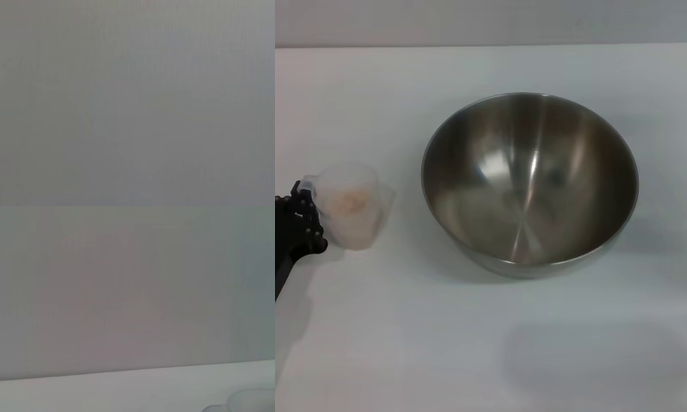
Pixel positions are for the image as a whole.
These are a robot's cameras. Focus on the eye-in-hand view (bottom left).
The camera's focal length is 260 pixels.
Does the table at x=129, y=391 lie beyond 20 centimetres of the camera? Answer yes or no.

yes

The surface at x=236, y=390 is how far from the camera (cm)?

38.9 centimetres

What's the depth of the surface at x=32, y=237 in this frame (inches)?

16.2 inches

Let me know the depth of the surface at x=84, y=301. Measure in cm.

43.2 centimetres

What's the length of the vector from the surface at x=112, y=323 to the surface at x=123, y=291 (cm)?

5.7 centimetres

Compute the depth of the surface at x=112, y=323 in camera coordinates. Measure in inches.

17.4 inches

